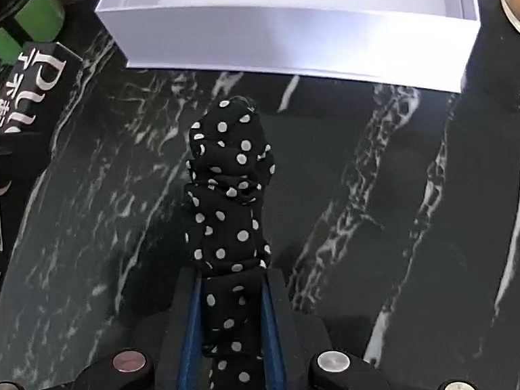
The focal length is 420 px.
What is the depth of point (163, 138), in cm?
25.7
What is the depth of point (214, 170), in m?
0.12
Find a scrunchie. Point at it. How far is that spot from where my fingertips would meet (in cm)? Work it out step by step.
Where the fingertips would meet: pixel (234, 285), depth ≈ 12.9 cm
Scrunchie: pixel (230, 164), depth ≈ 12.0 cm
Ahead = object depth - fingertip depth = 12.0 - 12.9 = -0.9 cm
Right of the fingertips ≈ -0.1 cm
Down from the fingertips ≈ -3.8 cm
Distance = sqrt(ahead^2 + right^2 + down^2) = sqrt((-0.9)^2 + (-0.1)^2 + (-3.8)^2) = 3.9 cm
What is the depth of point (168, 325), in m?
0.09
